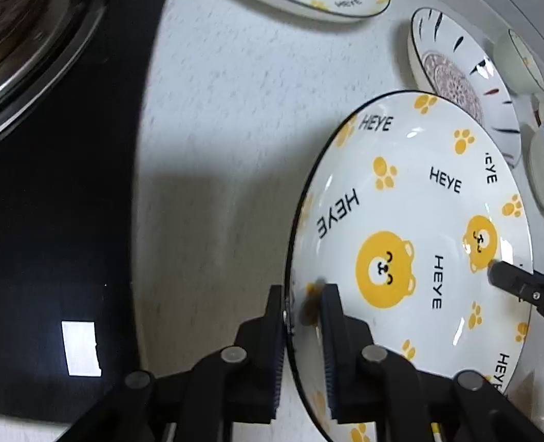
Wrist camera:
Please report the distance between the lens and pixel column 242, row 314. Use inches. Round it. 6 in.
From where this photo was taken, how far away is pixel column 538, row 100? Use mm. 423 mm.
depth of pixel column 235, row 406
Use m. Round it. 0.07 m.
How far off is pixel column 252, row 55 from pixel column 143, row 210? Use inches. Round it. 5 in.
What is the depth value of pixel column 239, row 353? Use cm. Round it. 8 cm.
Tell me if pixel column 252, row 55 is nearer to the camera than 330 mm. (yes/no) Yes.
